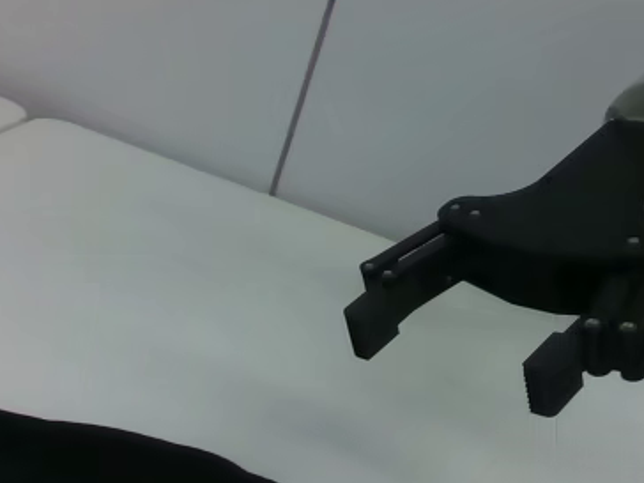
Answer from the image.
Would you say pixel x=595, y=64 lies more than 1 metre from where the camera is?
no
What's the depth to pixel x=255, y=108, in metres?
0.856 metres
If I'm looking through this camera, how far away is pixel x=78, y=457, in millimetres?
439 millimetres
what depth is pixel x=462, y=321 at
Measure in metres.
0.744 metres
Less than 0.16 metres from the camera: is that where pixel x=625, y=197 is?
no
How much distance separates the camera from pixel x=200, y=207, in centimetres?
78.6 centimetres
